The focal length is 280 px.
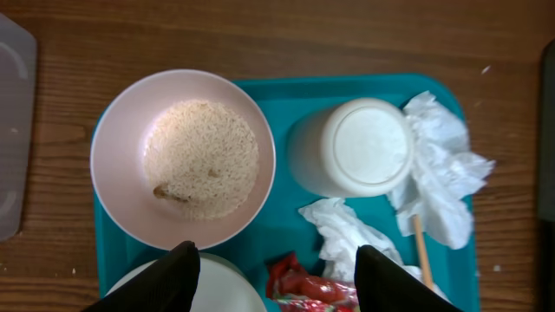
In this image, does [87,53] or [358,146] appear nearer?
[358,146]

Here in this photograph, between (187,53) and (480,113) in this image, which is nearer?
(187,53)

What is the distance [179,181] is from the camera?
0.218 m

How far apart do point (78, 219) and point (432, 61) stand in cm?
33.4

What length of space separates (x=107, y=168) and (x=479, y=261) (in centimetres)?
31.9

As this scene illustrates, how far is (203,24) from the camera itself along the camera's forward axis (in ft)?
0.781

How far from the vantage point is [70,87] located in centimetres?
22.7

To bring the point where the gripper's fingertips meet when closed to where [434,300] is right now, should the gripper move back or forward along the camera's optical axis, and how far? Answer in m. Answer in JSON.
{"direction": "back", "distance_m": 0.036}

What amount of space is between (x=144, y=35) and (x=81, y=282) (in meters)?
0.208

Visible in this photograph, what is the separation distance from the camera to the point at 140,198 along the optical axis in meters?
0.205

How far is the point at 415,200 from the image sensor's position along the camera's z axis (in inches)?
8.89

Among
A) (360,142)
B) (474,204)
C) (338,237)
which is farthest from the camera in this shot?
(474,204)

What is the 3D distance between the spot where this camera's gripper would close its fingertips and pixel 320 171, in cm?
7.9

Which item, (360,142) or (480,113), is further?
(480,113)

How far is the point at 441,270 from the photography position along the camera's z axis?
0.811 ft

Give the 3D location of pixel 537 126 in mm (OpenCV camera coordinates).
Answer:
(245, -28, 263)

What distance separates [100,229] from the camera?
21.2 cm

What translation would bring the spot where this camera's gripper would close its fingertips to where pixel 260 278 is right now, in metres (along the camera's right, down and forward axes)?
(-0.014, 0.067, 0.138)

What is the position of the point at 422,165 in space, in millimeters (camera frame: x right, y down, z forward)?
(110, 7, 214)

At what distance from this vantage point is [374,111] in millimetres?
157

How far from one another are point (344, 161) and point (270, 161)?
58 mm

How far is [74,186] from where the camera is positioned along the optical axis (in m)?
0.225

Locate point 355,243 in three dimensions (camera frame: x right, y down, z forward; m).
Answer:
(0.060, 0.066, 0.216)

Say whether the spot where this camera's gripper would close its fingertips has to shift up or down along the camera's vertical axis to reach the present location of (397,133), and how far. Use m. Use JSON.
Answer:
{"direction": "up", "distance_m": 0.047}

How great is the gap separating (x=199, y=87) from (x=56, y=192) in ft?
0.482

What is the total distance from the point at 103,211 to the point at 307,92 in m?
0.185

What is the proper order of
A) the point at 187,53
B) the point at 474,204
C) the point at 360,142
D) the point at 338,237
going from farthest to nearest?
the point at 474,204, the point at 187,53, the point at 338,237, the point at 360,142
